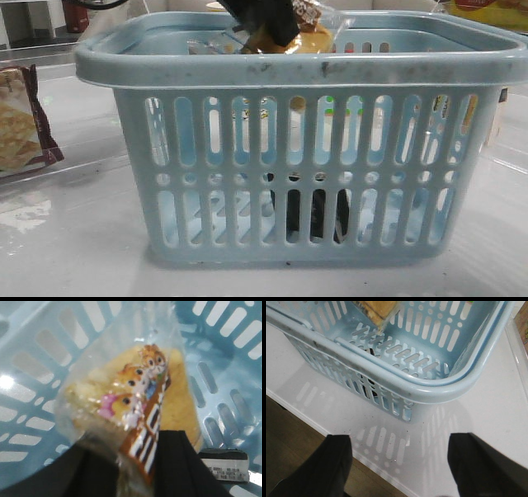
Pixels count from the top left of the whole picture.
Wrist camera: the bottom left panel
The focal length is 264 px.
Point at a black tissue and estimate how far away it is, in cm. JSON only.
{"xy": [225, 463], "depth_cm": 24.7}
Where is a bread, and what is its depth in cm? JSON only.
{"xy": [127, 385], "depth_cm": 9.5}
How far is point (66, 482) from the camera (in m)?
0.07
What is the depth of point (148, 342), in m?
0.14
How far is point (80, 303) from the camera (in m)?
0.19
